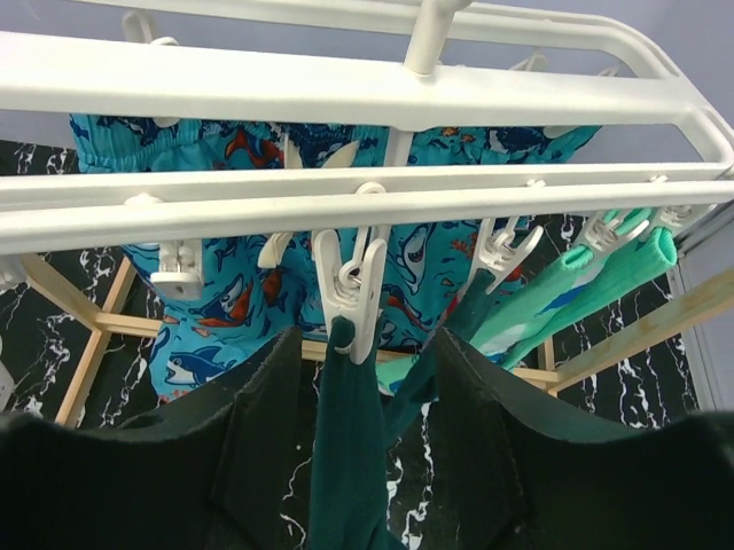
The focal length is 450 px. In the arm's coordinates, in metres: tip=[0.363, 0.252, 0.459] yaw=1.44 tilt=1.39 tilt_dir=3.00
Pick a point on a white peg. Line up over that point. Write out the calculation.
White peg: pixel (358, 291)
Spot straight below the gripper: (348, 479)
Offset right in the picture ≈ -0.001 m
Offset up in the picture ≈ 0.033 m
Picture right, in the arm's axes = (cos(yaw), sin(yaw)) = (cos(1.44), sin(1.44)) = (0.130, 0.991)
Picture up, in the arm's axes = (-sin(yaw), cos(yaw)) = (-0.991, 0.130)
Move = offset right × picture right + offset up × picture up = -0.001 × (0.130, 0.991) + 0.033 × (-0.991, 0.130) = (-0.033, 0.003) m
Goal = tip + move = (0.363, 0.252) + (-0.033, 0.003) = (0.330, 0.255) m
Distance to move = √((-0.033)² + 0.003²) = 0.033 m
Already lined up (within 0.02 m)? 0.033 ≥ 0.02, so no
